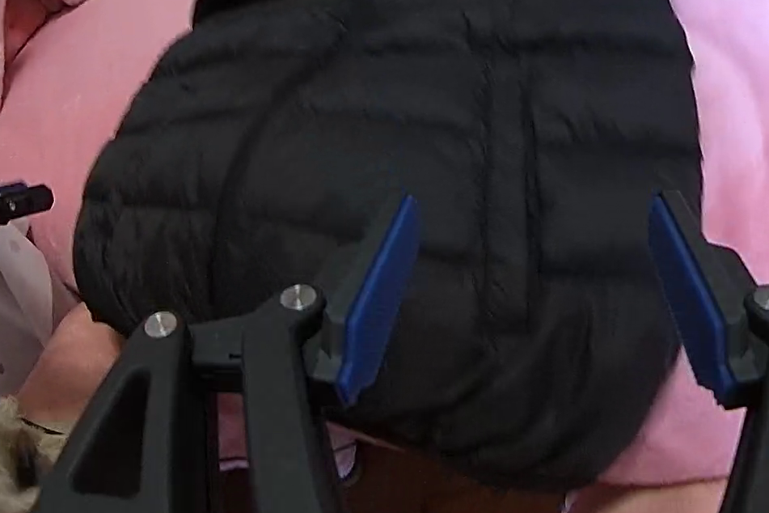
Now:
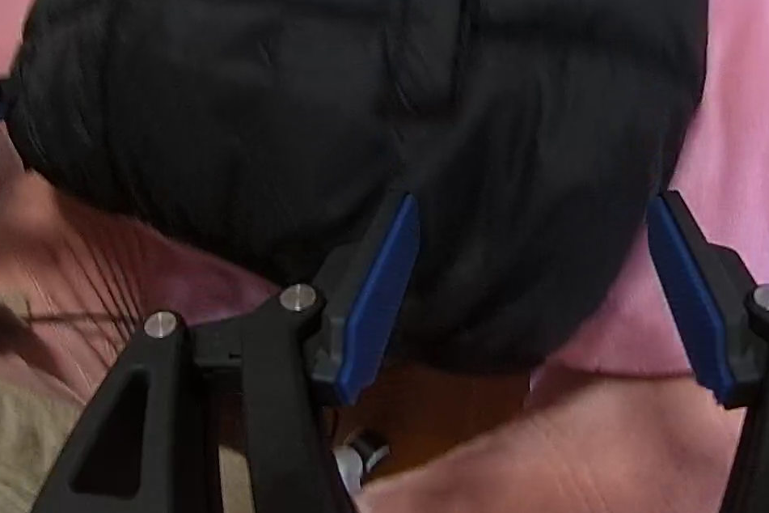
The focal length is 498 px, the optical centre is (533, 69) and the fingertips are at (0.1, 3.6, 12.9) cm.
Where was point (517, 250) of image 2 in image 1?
[578, 413]
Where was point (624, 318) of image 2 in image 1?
[650, 446]
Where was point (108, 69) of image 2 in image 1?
[216, 273]
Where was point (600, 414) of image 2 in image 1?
[636, 512]
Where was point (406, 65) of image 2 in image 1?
[492, 296]
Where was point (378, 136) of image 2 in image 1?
[477, 346]
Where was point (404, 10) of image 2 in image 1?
[485, 253]
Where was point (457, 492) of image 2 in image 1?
out of view
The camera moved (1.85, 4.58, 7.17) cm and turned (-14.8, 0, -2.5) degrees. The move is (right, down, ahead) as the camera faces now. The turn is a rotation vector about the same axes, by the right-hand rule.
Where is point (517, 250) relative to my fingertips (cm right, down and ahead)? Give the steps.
Same point in image 1: (578, 413)
Lens distortion: too large to triangulate
Estimated depth: about 12.9 cm
Right of the camera: about -0.4 cm
Down from the camera: about 4.9 cm
Offset = (right, down, depth) - fingertips = (-0.4, 4.9, 12.9) - (0.1, 3.6, 12.9) = (-0.5, 1.3, 0.0) cm
Between the fingers? maybe
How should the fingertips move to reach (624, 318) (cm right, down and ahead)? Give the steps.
Same point in image 1: (650, 446)
Lens distortion: too large to triangulate
Estimated depth: about 16.2 cm
Right of the camera: about 3.3 cm
Down from the camera: about 9.0 cm
Offset = (right, down, depth) - fingertips = (3.3, 9.0, 16.2) - (0.1, 3.6, 12.9) = (3.2, 5.4, 3.3) cm
Between the fingers? no
